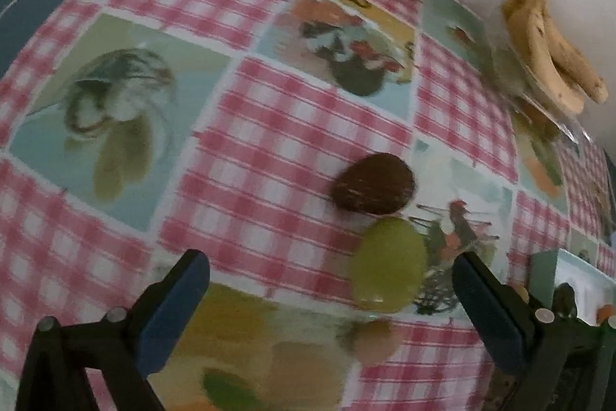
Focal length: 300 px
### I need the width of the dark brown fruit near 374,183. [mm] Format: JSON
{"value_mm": 45}

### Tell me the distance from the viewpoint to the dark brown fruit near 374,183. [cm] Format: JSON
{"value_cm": 14.9}

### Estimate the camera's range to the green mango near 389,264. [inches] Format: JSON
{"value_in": 5.2}

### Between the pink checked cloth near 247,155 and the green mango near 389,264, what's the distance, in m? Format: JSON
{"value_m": 0.093}

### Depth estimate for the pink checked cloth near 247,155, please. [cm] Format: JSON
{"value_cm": 15.7}

